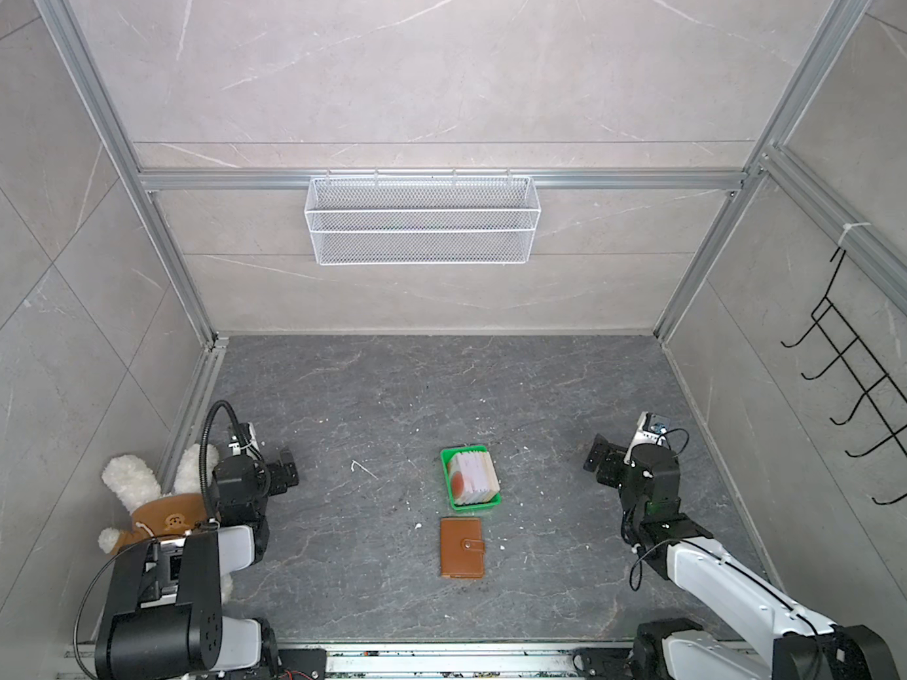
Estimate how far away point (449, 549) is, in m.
0.874
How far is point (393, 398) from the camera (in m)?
1.105
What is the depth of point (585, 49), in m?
0.781
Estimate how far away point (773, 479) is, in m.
0.918
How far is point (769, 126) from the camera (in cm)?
87.1
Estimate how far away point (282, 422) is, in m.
1.069
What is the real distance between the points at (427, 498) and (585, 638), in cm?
35.6
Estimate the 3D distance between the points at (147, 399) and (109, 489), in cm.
22.5
